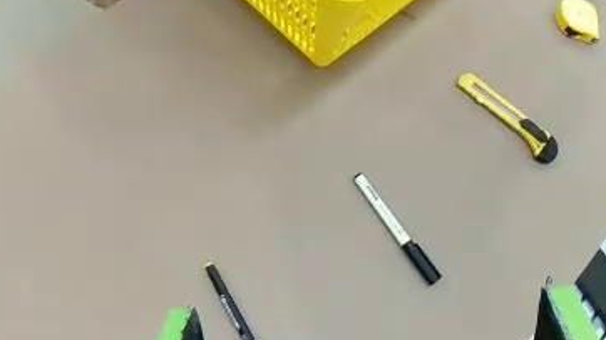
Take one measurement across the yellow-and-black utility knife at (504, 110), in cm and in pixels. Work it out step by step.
Real size ≈ 14.6 cm
Endpoints: (465, 74), (554, 158)
Size in pixels = √((554 - 465)² + (158 - 74)²) = 122 px
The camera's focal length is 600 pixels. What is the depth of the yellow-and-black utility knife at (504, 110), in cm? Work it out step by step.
Depth = focal length × real size / size in pixels = 600 × 14.6 / 122 = 71.8 cm
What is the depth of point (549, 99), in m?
0.726
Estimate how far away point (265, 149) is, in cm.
63.5
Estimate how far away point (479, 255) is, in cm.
62.6
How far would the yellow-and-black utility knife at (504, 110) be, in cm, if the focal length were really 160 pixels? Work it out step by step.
Depth = focal length × real size / size in pixels = 160 × 14.6 / 122 = 19.1 cm
